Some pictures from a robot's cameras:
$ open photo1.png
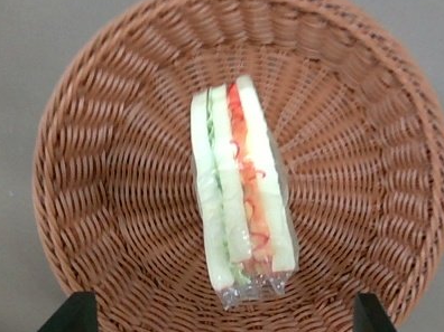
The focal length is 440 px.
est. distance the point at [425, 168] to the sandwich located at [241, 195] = 0.141 m
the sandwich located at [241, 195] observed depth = 0.244 m
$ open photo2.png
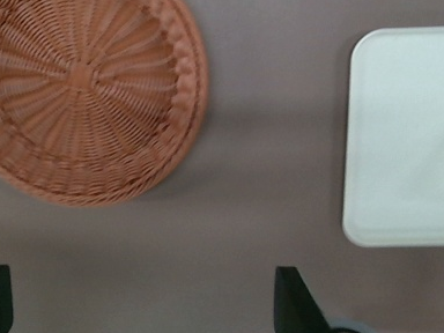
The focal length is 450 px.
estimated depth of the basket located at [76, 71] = 0.508 m
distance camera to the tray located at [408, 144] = 0.558 m
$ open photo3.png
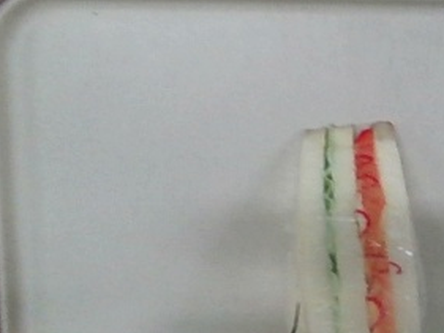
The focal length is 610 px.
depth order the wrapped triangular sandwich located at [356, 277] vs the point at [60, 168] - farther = the point at [60, 168]
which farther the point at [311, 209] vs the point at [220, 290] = the point at [220, 290]
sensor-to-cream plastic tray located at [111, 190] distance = 0.338 m
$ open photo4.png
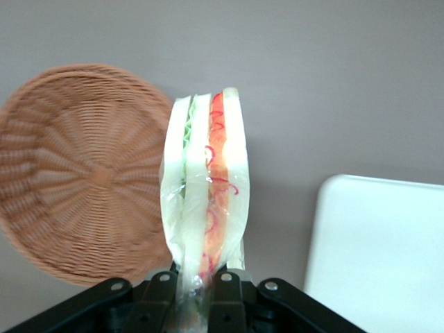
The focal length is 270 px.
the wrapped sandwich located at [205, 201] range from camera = 0.142 m
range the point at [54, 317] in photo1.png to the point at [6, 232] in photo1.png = 0.280 m
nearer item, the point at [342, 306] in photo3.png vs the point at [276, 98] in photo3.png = the point at [342, 306] in photo3.png
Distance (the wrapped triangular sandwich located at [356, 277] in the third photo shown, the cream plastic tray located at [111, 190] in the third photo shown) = 0.146 m
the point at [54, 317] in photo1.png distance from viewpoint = 0.132 m
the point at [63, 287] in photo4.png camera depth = 0.429 m
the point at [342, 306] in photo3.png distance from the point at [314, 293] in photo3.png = 0.013 m
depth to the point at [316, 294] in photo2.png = 0.624 m
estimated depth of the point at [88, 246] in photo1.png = 0.340 m
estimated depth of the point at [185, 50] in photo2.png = 0.474 m
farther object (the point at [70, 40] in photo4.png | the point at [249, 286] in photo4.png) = the point at [70, 40] in photo4.png
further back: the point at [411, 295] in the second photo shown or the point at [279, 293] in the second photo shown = the point at [411, 295] in the second photo shown
